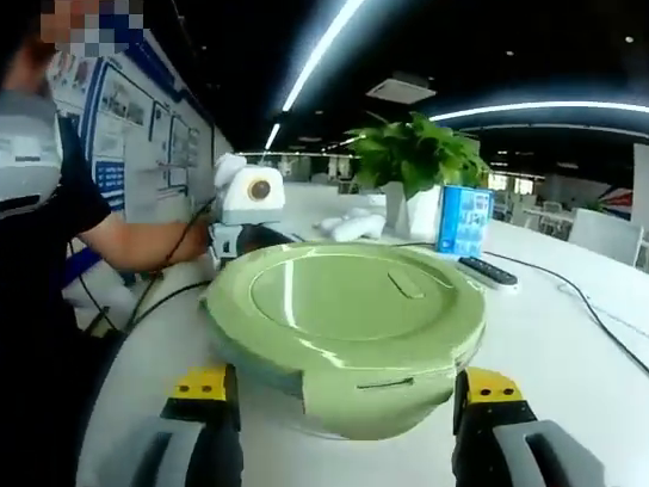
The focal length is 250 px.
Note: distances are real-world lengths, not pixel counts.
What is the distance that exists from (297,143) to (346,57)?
2.923 m

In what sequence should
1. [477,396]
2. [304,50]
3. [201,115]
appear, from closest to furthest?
[477,396] → [304,50] → [201,115]

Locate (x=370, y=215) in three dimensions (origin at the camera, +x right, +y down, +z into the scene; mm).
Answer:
(100, -61, 543)

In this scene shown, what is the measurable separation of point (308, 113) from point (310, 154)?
943 millimetres

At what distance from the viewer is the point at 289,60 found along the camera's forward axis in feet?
9.709

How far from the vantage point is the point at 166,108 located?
249.1 centimetres

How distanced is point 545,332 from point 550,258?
41.8 centimetres

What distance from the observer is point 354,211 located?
58.3 cm

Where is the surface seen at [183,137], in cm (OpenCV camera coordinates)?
(-227.9, -165.8, 330.5)

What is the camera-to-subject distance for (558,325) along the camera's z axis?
0.609 feet

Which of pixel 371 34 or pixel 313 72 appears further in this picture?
pixel 313 72

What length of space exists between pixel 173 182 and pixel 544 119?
237.71 inches

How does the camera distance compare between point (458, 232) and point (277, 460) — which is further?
point (458, 232)

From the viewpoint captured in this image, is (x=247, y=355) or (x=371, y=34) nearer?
(x=247, y=355)

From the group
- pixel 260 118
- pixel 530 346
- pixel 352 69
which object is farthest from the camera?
pixel 260 118

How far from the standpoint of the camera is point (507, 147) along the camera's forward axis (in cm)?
399.5

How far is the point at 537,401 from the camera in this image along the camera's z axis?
104 mm

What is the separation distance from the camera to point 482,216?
41.2 cm

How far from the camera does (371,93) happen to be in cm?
369.9

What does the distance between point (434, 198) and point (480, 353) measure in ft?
1.716

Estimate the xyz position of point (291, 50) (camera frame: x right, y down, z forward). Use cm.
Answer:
(-53.0, -262.1, 269.8)

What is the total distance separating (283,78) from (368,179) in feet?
13.097

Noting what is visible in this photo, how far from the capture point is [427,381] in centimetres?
7.4
